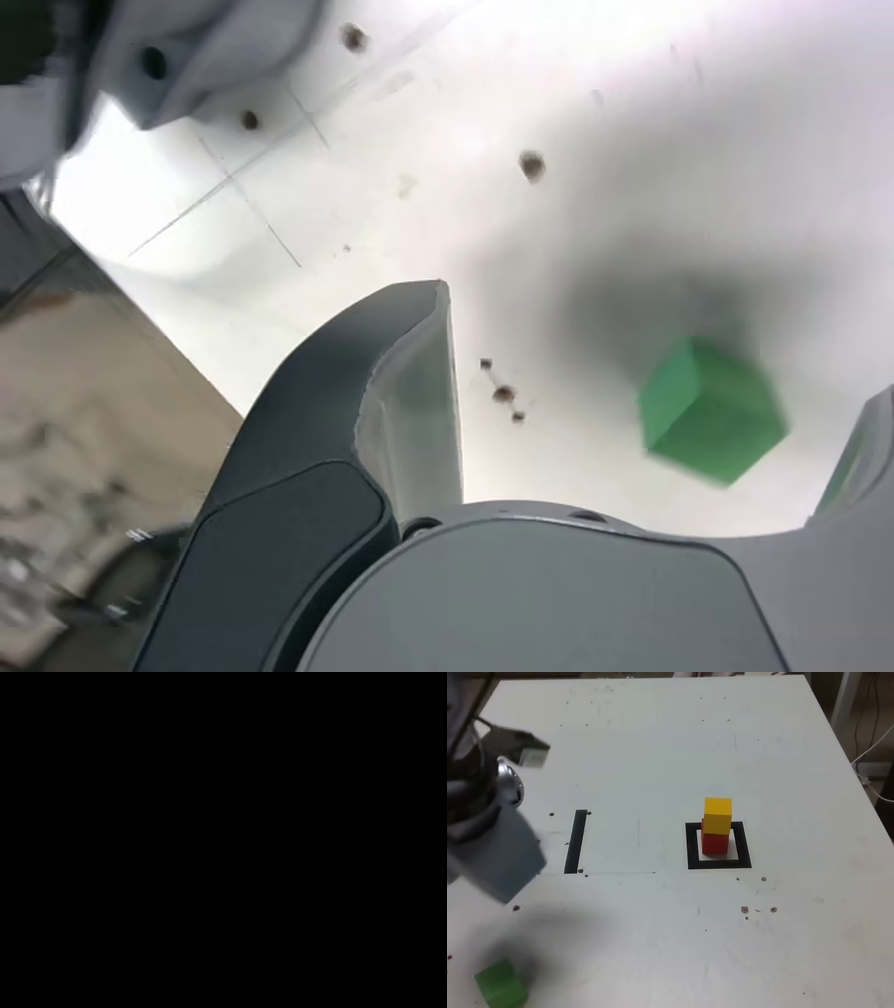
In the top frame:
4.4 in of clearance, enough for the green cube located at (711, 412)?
Yes.
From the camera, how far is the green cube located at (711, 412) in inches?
8 in.
